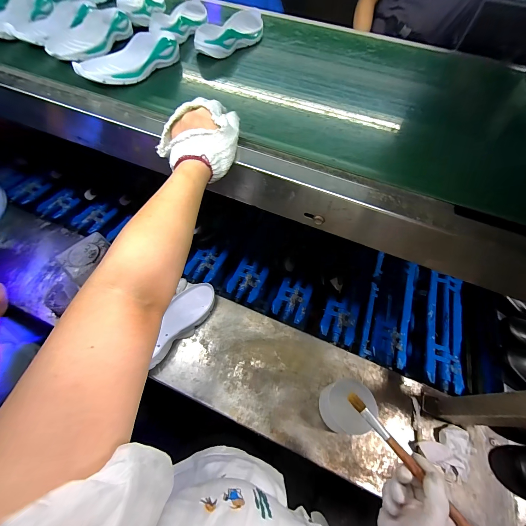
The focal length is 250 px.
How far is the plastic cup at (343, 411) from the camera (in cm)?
50.7
